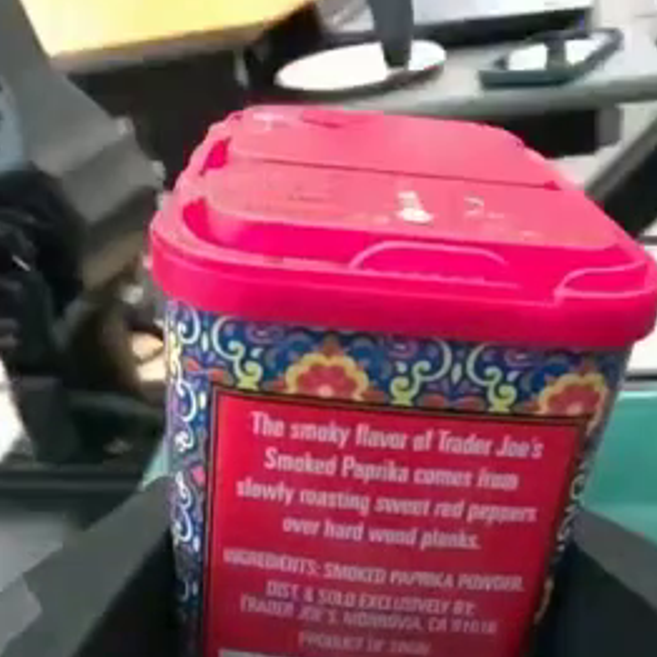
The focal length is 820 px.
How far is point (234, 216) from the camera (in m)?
0.069
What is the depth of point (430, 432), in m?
0.072
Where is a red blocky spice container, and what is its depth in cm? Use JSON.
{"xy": [417, 297], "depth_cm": 6.6}
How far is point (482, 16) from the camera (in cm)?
82.4
